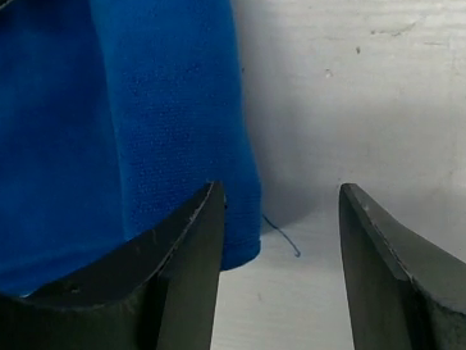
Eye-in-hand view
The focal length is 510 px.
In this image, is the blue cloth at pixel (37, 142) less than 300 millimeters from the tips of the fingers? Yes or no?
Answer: yes
